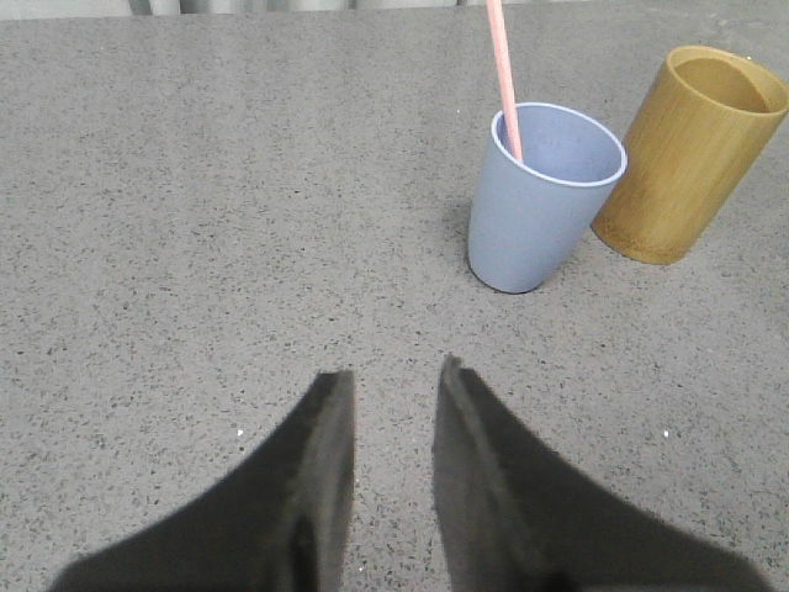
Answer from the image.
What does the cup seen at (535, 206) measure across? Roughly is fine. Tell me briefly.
Probably around 3 in.
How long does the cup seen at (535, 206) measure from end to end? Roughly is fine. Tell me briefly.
Around 5 in, longest side.
